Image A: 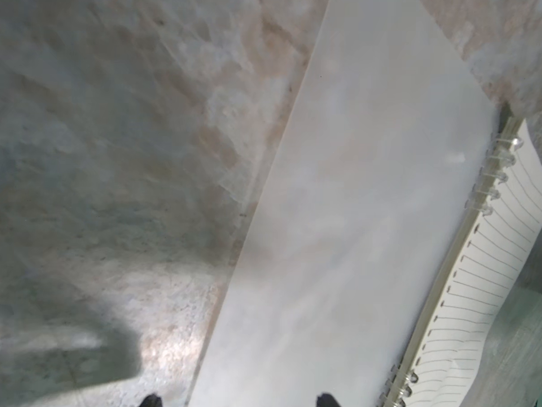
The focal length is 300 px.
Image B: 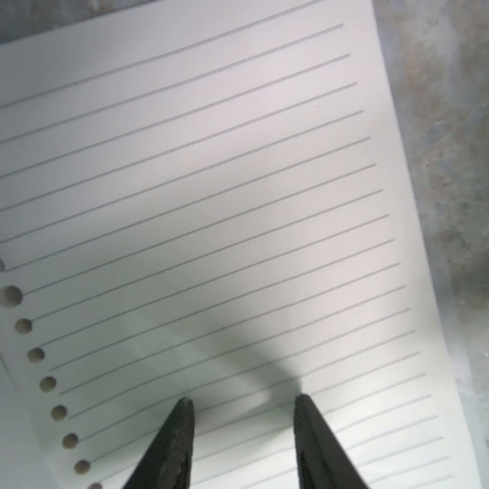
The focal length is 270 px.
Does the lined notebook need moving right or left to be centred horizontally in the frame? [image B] right
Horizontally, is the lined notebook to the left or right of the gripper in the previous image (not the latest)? right
